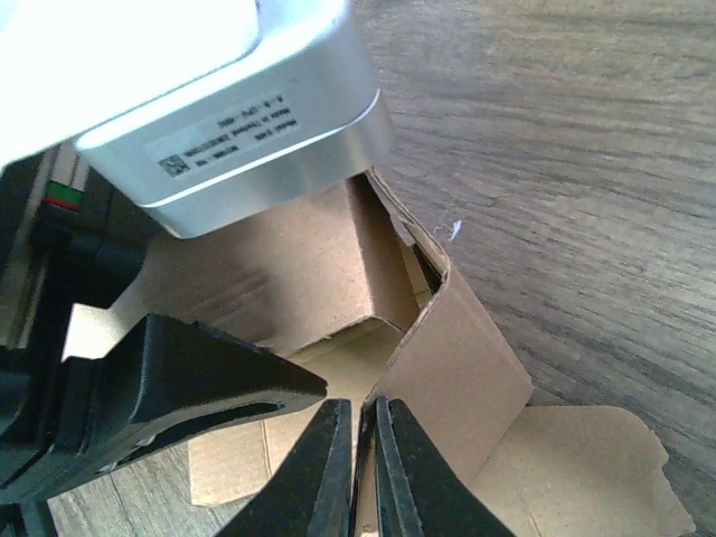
Looking at this photo, what's the depth of point (47, 338)? Use metres.
0.082 m
Looking at this photo, what's the depth of point (642, 273)? Use metres.
0.167 m
Looking at this photo, what's the depth of point (100, 39)? Use metres.
0.053 m
